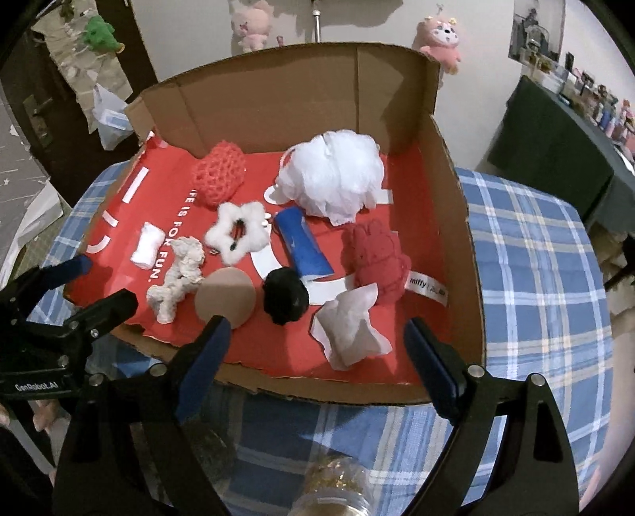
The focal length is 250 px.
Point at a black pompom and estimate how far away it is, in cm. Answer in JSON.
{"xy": [285, 291], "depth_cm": 16.3}
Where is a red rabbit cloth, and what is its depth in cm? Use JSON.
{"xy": [371, 248], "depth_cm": 17.5}
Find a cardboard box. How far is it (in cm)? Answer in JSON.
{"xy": [265, 101], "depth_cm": 23.4}
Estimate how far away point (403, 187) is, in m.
0.240
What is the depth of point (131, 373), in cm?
16.2
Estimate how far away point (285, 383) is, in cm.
13.8
